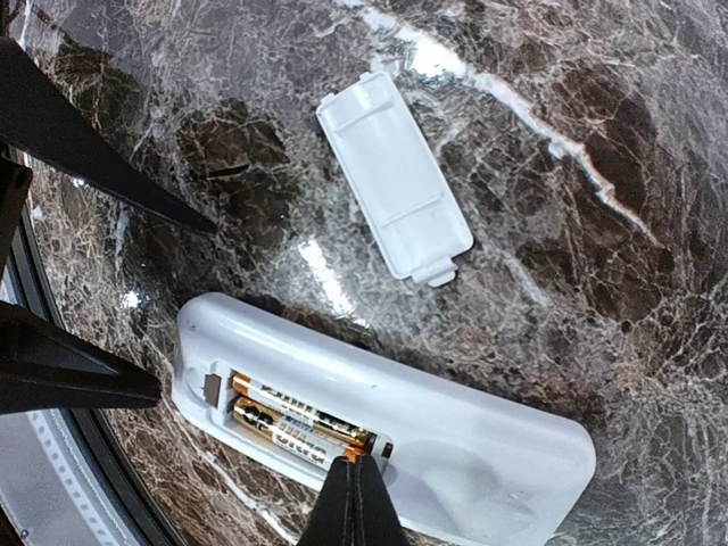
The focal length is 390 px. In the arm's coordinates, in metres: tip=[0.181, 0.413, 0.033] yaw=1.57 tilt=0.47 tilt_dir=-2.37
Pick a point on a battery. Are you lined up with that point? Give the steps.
Battery: pixel (291, 435)
Going straight down, the gripper lands at: (379, 432)
Gap right in the image ~ -0.020 m
Gap up in the image ~ 0.005 m
Image right, in the arm's axes = (cos(yaw), sin(yaw)) = (cos(1.57), sin(1.57)) = (0.001, 1.000)
Image up, in the arm's axes = (-sin(yaw), cos(yaw)) = (-1.000, 0.001)
Move = gap right * image right + gap up * image up = -0.020 * (0.001, 1.000) + 0.005 * (-1.000, 0.001) = (-0.005, -0.020) m
Target = tip + move = (0.181, 0.413) + (-0.005, -0.020) = (0.176, 0.393) m
Length of the move = sqrt((-0.005)**2 + (-0.020)**2) = 0.021 m
Lined up (within 0.02 m)? 0.021 >= 0.02, so no
